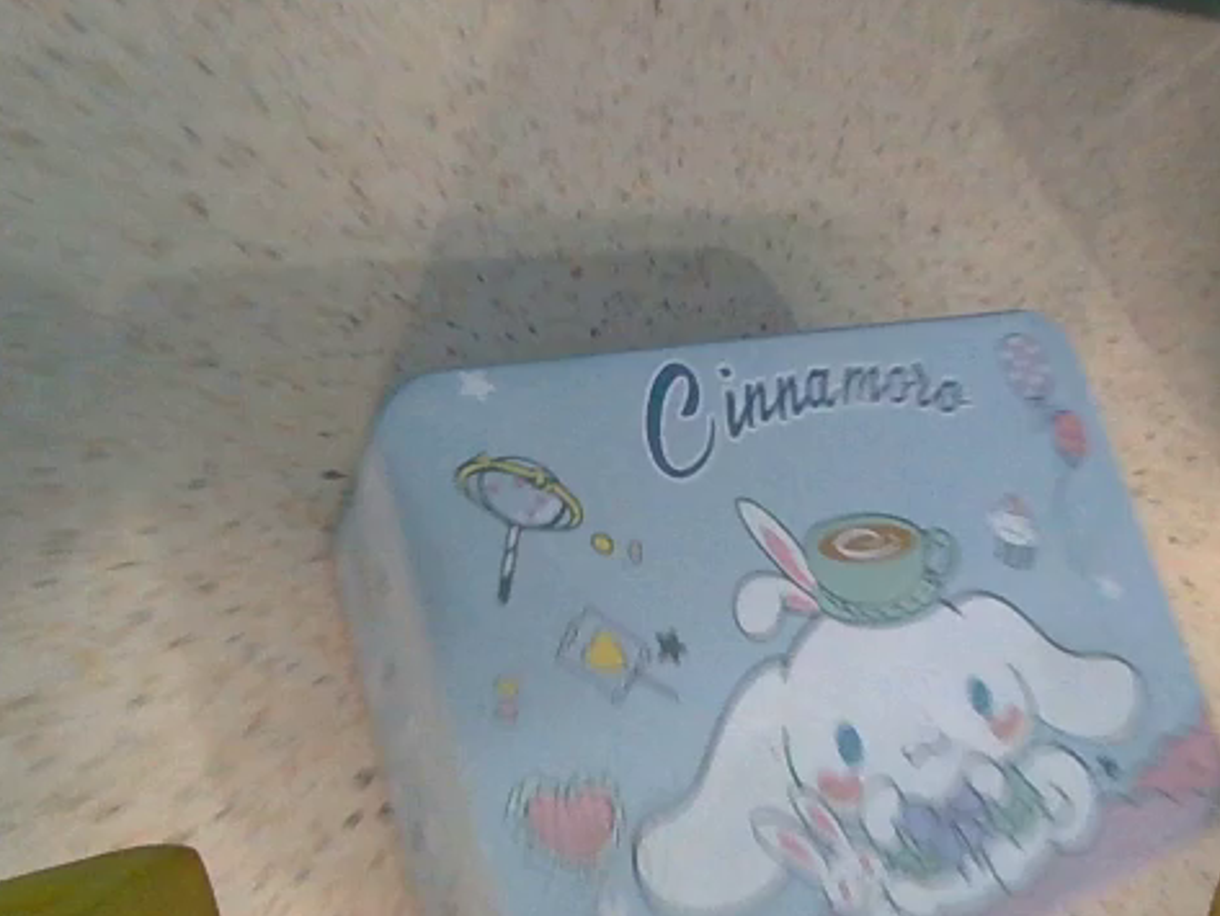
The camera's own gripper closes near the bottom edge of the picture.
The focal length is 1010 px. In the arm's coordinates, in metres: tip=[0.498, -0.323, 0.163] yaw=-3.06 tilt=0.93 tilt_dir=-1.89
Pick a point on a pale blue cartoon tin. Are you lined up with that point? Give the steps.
Pale blue cartoon tin: pixel (772, 695)
Where the gripper would land if it went straight down: (485, 907)
Gap right in the picture ~ 0.049 m
Gap up in the picture ~ 0.037 m
Picture right, in the arm's axes = (cos(yaw), sin(yaw)) = (cos(-3.06), sin(-3.06)) = (-0.997, -0.082)
Picture up, in the arm's axes = (-sin(yaw), cos(yaw)) = (0.082, -0.997)
Move = gap right * picture right + gap up * picture up = 0.049 * (-0.997, -0.082) + 0.037 * (0.082, -0.997) = (-0.046, -0.041) m
Goal = tip + move = (0.498, -0.323) + (-0.046, -0.041) = (0.452, -0.364) m
Distance to move = sqrt((-0.046)**2 + (-0.041)**2) = 0.062 m
Lined up (within 0.02 m)? 0.062 >= 0.02, so no
